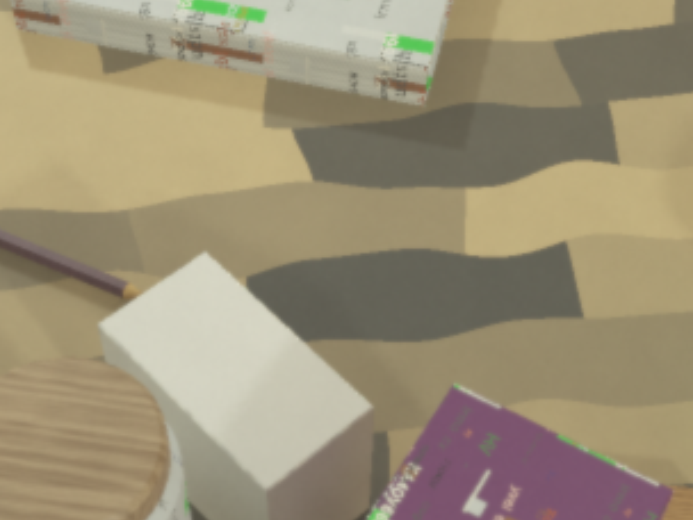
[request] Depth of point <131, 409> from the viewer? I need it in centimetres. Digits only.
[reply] 44.2
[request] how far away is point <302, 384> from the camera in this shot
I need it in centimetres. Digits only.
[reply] 52.0
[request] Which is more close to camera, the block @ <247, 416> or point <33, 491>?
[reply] point <33, 491>
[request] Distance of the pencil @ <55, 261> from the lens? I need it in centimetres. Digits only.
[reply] 63.8
